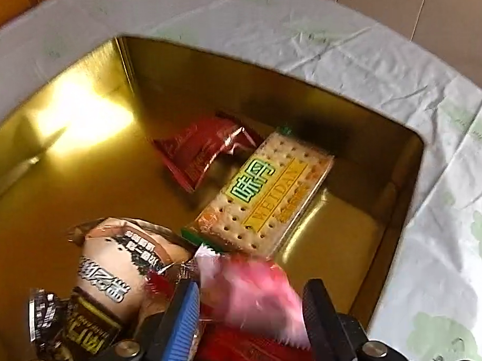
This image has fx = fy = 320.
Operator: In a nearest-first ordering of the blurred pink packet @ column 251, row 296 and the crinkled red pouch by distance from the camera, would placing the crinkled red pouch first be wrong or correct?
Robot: wrong
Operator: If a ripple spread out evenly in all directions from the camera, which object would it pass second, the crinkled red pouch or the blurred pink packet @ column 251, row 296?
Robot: the crinkled red pouch
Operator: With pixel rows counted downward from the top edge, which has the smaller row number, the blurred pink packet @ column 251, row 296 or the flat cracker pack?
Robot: the flat cracker pack
